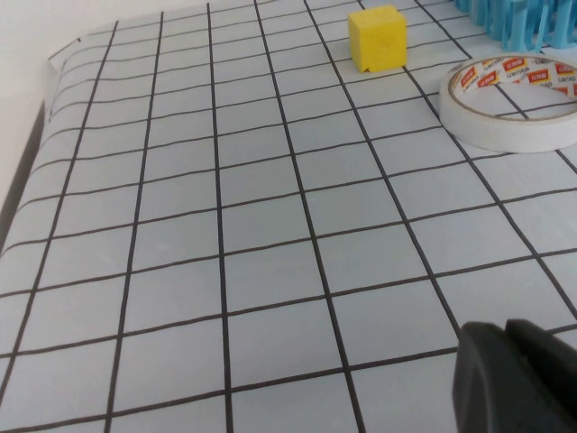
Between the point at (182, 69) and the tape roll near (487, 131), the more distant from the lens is the point at (182, 69).
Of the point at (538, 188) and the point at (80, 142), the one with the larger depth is the point at (80, 142).
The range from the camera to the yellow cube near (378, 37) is 0.418 meters.
